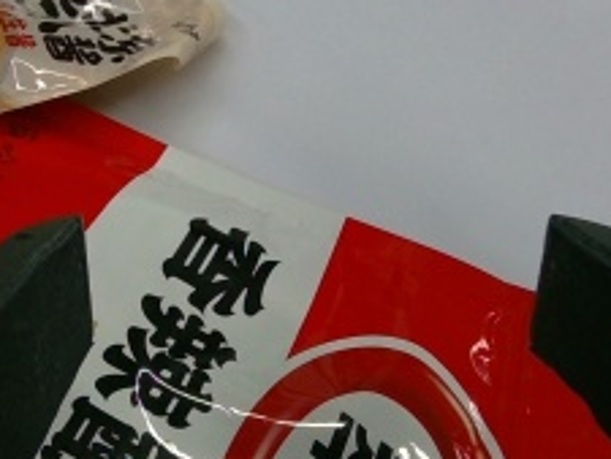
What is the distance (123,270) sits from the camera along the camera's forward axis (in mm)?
141

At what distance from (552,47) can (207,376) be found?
195 millimetres

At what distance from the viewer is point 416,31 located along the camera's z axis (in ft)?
0.77

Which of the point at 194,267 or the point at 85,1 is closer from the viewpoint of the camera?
the point at 194,267

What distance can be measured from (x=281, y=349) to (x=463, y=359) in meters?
0.05

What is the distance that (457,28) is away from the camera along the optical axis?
9.45 inches

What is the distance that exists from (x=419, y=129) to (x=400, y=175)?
0.077ft

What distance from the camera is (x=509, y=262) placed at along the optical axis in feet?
0.58

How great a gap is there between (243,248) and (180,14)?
0.293 feet

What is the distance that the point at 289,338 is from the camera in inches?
5.79

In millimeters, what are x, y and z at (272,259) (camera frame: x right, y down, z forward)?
(-9, 8, 158)

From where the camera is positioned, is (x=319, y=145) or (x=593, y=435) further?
(x=319, y=145)

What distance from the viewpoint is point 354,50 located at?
0.727 feet

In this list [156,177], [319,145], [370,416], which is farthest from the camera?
[319,145]

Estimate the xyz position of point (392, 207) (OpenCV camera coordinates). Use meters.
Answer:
(0.026, -0.007, 0.182)

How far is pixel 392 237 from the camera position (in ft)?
0.57

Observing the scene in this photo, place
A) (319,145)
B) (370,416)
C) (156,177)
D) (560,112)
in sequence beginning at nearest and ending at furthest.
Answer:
(370,416)
(156,177)
(319,145)
(560,112)

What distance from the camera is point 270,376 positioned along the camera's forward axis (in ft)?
0.46

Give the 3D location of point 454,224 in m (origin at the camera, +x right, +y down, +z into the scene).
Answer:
(0.045, -0.002, 0.183)

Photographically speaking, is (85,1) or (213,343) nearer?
(213,343)

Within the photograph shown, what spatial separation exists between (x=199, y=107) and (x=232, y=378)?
0.09 meters

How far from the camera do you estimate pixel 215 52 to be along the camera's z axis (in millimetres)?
208

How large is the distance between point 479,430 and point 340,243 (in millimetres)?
59
